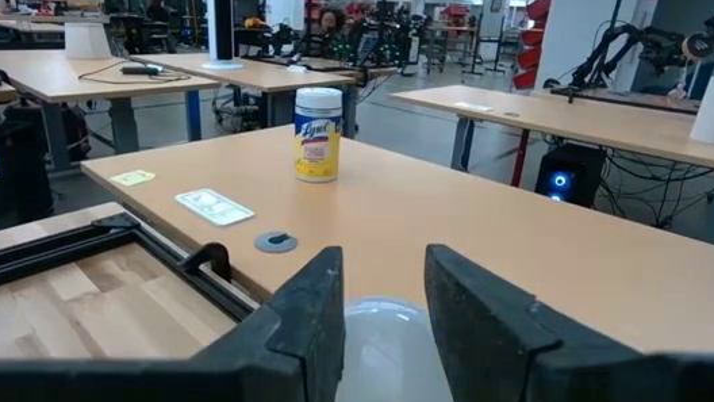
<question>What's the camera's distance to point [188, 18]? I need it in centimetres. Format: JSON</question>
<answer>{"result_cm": 466.0}</answer>
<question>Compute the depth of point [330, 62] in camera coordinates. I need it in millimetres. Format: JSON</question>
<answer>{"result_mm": 3217}</answer>
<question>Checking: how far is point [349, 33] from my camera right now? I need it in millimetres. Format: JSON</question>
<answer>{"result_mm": 3403}</answer>
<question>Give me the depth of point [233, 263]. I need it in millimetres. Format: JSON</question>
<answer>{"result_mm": 664}</answer>
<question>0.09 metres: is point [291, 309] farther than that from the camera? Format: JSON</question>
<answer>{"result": false}</answer>
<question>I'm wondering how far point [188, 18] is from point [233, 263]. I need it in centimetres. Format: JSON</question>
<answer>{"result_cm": 479.9}</answer>
